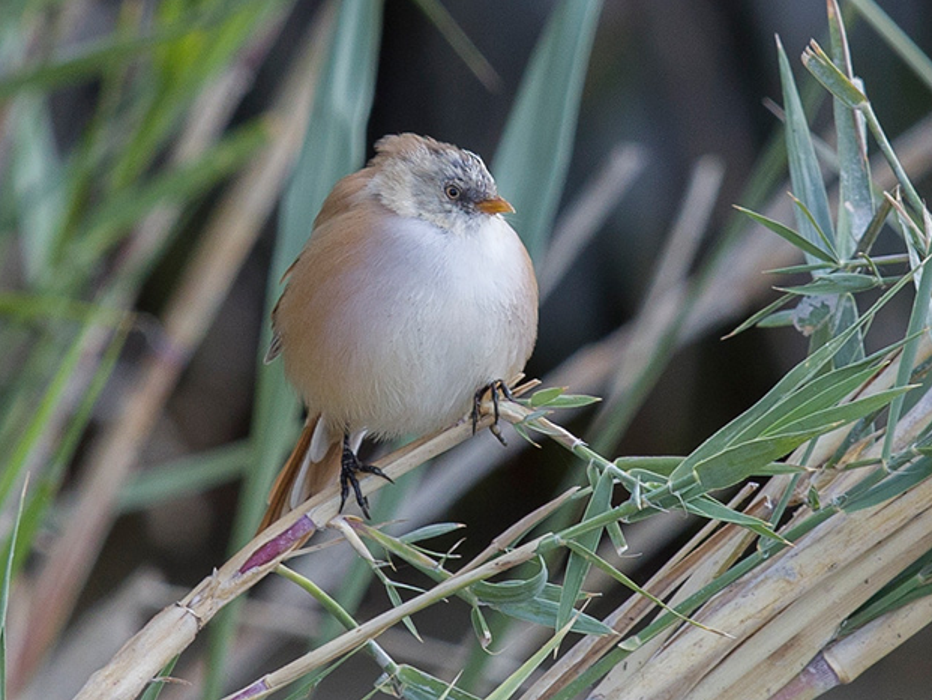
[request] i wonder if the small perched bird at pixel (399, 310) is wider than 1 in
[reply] yes
